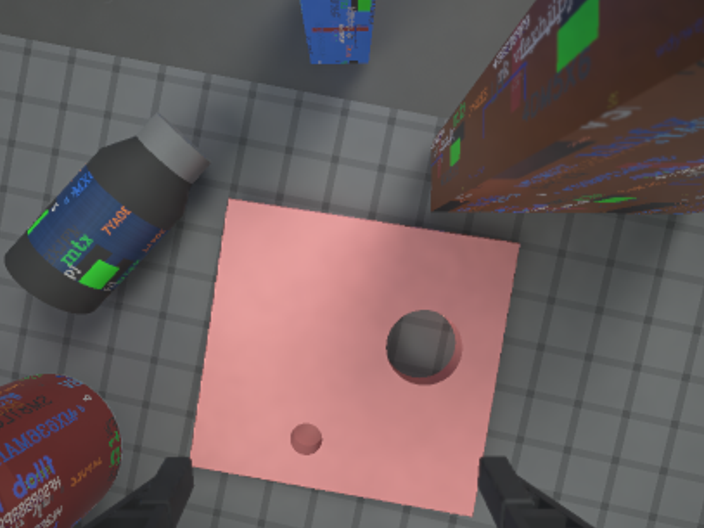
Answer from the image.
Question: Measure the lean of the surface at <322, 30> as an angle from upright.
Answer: ~0 degrees.

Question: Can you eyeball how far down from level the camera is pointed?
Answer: ~89 degrees.

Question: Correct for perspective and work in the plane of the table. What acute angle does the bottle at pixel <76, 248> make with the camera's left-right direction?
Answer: ~46 degrees.

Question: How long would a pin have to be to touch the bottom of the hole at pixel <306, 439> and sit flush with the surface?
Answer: ~1 centimeter.

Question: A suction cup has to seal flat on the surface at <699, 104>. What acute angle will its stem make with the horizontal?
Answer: ~0 degrees.

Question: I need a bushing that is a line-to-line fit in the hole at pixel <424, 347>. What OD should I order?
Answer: ~3 centimeters.

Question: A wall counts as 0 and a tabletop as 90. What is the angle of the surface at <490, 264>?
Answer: ~90 degrees.

